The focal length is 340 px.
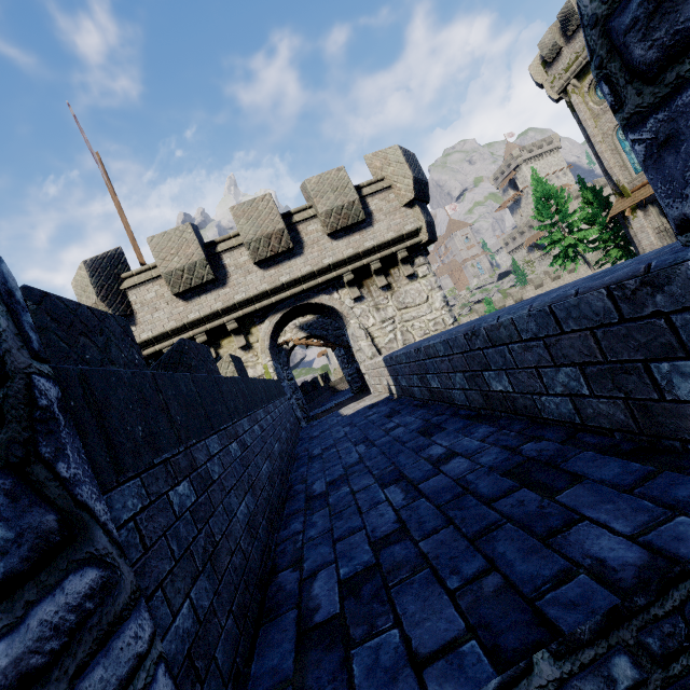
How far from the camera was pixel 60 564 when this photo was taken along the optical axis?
39.8 inches

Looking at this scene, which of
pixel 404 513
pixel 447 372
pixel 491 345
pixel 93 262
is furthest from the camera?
pixel 93 262

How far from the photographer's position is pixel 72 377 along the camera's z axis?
1472 mm

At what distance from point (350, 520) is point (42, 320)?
2779mm

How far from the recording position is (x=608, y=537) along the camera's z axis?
5.16 ft

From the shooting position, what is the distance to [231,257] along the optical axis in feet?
35.5

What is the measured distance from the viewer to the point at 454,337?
4.04 metres

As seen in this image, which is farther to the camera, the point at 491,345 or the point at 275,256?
the point at 275,256

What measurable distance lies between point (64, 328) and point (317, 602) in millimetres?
2644

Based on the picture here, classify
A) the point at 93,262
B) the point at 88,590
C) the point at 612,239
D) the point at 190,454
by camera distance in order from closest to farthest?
the point at 88,590 → the point at 190,454 → the point at 93,262 → the point at 612,239

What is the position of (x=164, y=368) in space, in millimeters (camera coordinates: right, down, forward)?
(-2791, 358, 5332)

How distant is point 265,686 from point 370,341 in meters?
9.85

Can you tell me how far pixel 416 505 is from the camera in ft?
8.70

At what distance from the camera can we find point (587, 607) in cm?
129

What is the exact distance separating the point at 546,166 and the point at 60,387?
95.2 meters

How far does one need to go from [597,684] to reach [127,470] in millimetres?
1999

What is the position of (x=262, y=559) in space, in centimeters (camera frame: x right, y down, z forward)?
(-65, 169, 272)

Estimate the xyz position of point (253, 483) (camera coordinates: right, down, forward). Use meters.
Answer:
(-0.89, 1.36, 3.38)

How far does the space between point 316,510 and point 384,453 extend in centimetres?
125

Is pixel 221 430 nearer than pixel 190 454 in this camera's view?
No

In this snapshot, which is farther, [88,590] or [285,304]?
[285,304]

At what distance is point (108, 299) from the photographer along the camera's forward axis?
998 cm

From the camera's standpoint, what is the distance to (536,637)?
129cm
